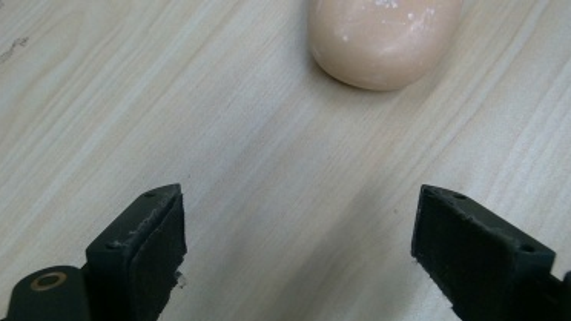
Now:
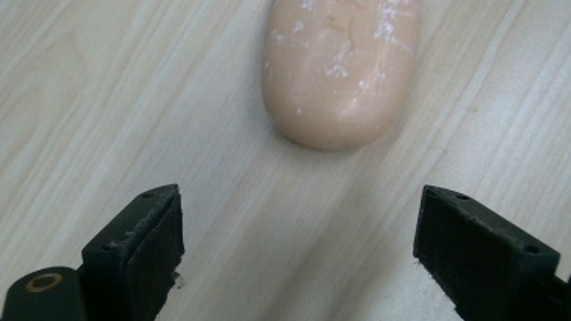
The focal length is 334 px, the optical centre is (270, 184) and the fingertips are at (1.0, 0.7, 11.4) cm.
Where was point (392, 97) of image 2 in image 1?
[438, 34]
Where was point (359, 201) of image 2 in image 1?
[392, 146]
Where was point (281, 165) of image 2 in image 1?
[317, 102]
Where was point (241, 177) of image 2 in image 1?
[275, 112]
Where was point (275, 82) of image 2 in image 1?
[324, 10]
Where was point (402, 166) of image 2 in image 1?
[438, 117]
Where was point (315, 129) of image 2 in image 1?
[359, 58]
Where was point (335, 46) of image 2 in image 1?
out of view
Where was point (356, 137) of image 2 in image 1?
[399, 70]
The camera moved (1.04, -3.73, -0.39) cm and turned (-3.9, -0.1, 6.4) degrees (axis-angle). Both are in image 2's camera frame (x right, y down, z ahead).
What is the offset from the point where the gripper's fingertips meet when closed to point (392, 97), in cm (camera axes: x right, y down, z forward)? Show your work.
In image 1: (438, 34)
Lens distortion: small
Without the rotation = (438, 34) rotated by (3.9, 0.1, -6.4) degrees = (425, -13)
Disparity in y = -13 - 97 = -110 px
Pixels from centre = -13 - 184 = -197 px
Depth = (focal length · move down - pixels from centre · move ahead) / disparity = (334 · (-3.73) - (-197) · (-0.39)) / (-110) = (-1245.82 - 76.83) / (-110) = -1322.65 / (-110) = 12.0 cm
Right of the camera = (x - centre x) · depth / focal length = (392 - 270) · 12.0 / 334 = 4.4 cm
Down from the camera = (y - centre y) · depth / focal length = (97 - 184) · 12.0 / 334 = -3.1 cm
From the fingertips = (right, down, depth) - fingertips = (4.4, -3.1, 12.0) - (1.0, 0.7, 11.4) = (3.4, -3.8, 0.6) cm
Between the fingers? no
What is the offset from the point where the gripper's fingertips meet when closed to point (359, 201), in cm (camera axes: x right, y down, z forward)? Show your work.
In image 1: (392, 146)
Lens distortion: small
Without the rotation = (392, 146) rotated by (3.9, 0.1, -6.4) degrees = (388, 109)
Disparity in y = 109 - 201 = -92 px
Pixels from centre = 109 - 184 = -75 px
Depth = (focal length · move down - pixels from centre · move ahead) / disparity = (334 · (-3.73) - (-75) · (-0.39)) / (-92) = (-1245.82 - 29.25) / (-92) = -1275.07 / (-92) = 13.9 cm
Right of the camera = (x - centre x) · depth / focal length = (359 - 270) · 13.9 / 334 = 3.7 cm
Down from the camera = (y - centre y) · depth / focal length = (201 - 184) · 13.9 / 334 = 0.7 cm
From the fingertips = (right, down, depth) - fingertips = (3.7, 0.7, 13.9) - (1.0, 0.7, 11.4) = (2.7, 0.0, 2.5) cm
Between the fingers? no
